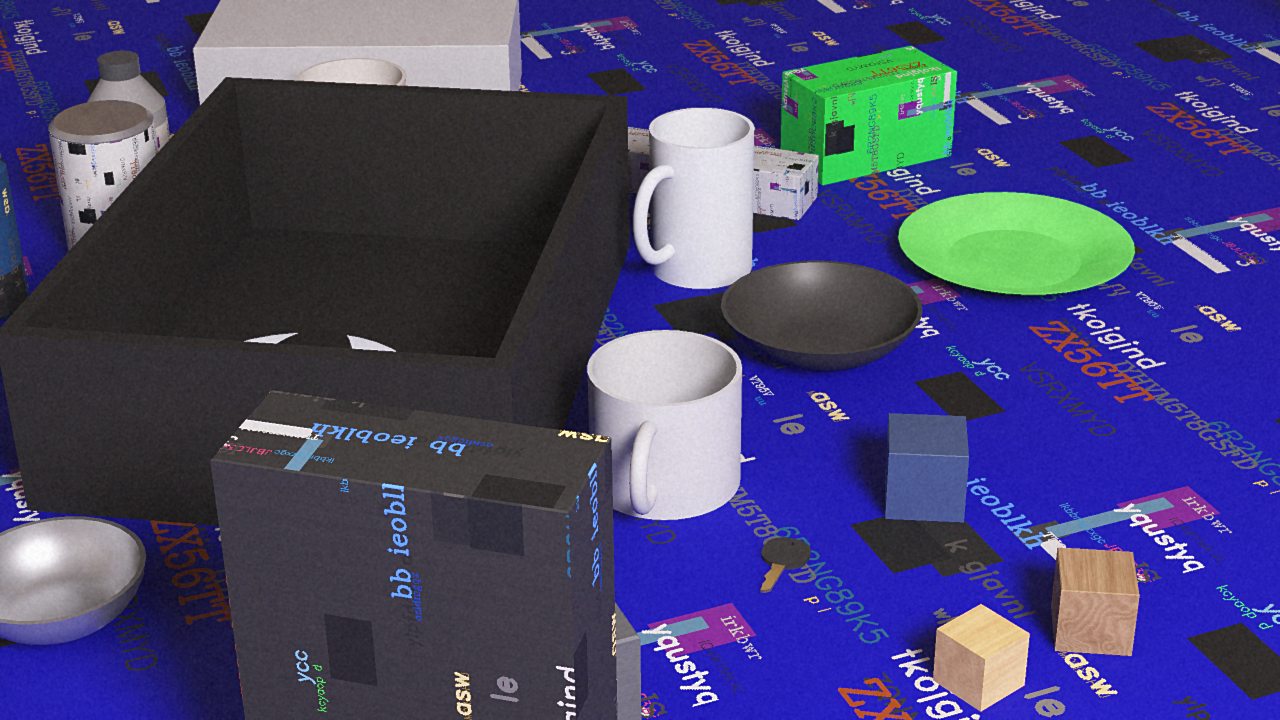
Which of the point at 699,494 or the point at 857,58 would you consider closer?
the point at 699,494

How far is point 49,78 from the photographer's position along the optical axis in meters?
1.838

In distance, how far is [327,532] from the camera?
859mm

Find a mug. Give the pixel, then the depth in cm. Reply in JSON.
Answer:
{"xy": [697, 198], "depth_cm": 143.0}

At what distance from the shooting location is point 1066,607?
1077mm

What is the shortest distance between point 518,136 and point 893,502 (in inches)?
17.50

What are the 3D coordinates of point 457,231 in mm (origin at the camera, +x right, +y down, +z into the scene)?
(-136, -96, 1529)

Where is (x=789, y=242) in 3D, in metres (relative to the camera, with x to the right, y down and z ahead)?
(0.112, -0.088, 1.529)

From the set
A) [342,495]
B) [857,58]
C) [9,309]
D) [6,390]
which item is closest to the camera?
[342,495]

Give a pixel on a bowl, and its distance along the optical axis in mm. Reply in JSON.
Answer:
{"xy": [821, 314], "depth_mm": 1417}

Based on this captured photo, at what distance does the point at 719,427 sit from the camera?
1190 mm

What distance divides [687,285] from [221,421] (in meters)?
0.412

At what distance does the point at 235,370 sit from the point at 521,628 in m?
0.361

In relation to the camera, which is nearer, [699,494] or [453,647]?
[453,647]

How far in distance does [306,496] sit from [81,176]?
679mm

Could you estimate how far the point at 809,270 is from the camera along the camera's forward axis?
4.678 ft

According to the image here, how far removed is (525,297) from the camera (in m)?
1.196

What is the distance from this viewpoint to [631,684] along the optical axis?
1027 mm

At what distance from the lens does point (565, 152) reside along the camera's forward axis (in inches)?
58.41
